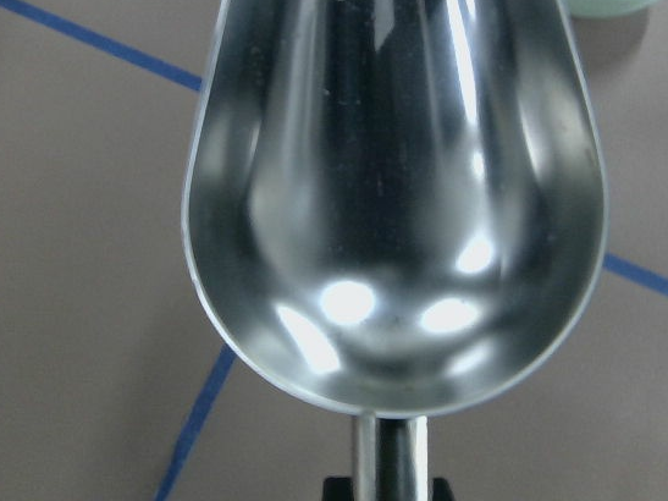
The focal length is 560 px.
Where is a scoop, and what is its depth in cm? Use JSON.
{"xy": [395, 202], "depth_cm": 16.3}
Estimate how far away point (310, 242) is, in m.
0.16
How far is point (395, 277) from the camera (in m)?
0.16
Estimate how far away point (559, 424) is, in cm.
31.3
